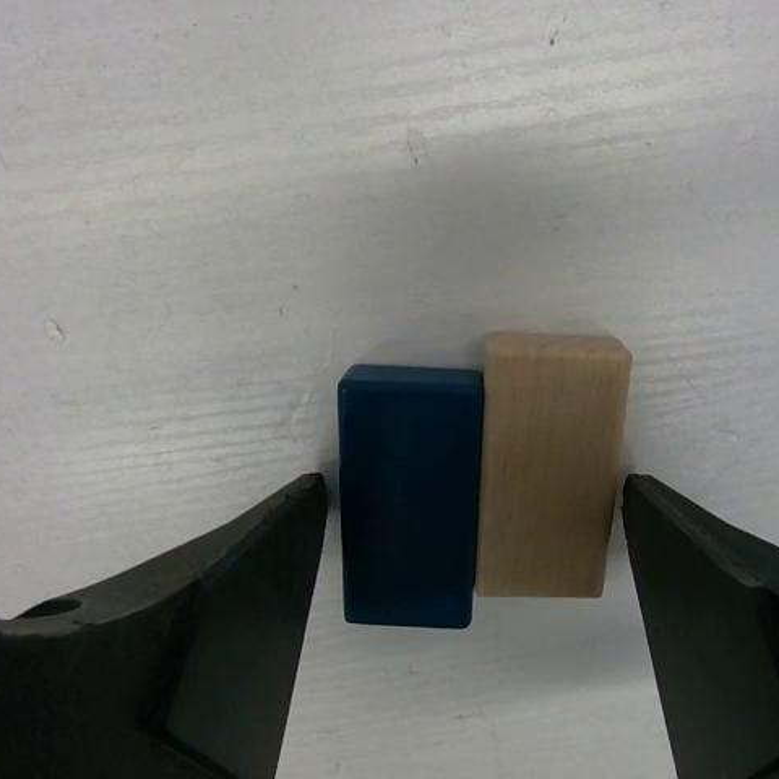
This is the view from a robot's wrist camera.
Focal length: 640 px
Input: If I nudge the pale tan rectangular wooden block at (557, 388) away from the blue block at (409, 421), which way does it travel in the photo, left or right?
Output: right
Input: From the camera's view, a person staring at the blue block at (409, 421) hears 'look at the pale tan rectangular wooden block at (557, 388)'. Which way do they turn, right or left?
Output: right
